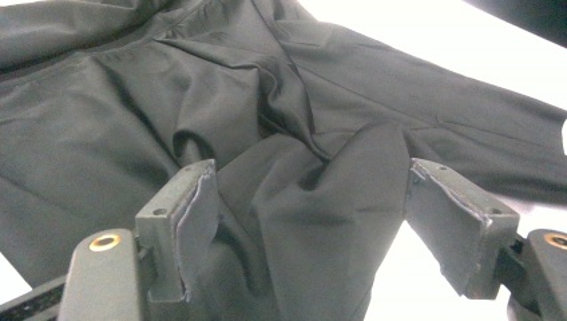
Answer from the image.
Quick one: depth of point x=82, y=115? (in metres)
It's 0.189 m away.

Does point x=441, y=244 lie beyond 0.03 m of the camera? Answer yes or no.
yes

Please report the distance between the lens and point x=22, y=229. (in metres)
Its depth is about 0.142 m.

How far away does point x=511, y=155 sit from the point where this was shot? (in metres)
Close to 0.229 m.

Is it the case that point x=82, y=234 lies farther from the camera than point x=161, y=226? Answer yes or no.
yes

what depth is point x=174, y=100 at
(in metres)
It's roughly 0.210 m from the lens.

